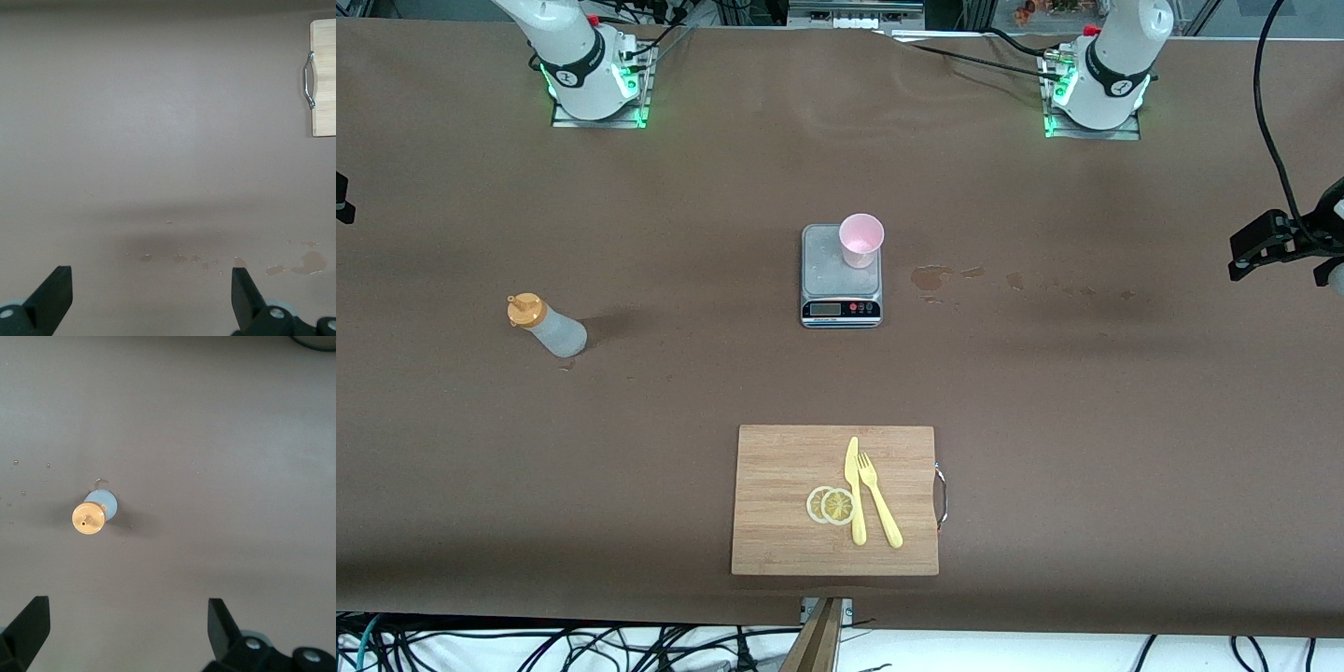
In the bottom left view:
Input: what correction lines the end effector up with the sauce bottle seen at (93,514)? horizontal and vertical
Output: Left 7.7 centimetres, up 1.1 centimetres.
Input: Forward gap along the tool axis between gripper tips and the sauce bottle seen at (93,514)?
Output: 28.4 centimetres.
